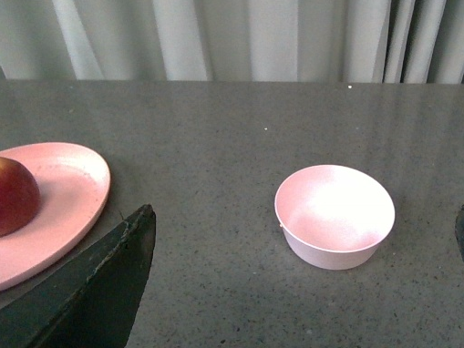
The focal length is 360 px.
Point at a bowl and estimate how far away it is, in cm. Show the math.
Position in the image: (335, 215)
Endpoints: (287, 177), (375, 250)
Apparent size = sqrt((375 - 287)**2 + (250 - 177)**2) = 114 px
Actual size ~ 12.5 cm
Distance from the camera = focal length * actual size / apparent size = 360 * 12.5 / 114 = 39.5 cm
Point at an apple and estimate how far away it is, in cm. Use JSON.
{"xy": [6, 194], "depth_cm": 37.3}
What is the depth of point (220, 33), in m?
0.708
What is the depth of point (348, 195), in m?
0.429
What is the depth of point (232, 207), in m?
0.435
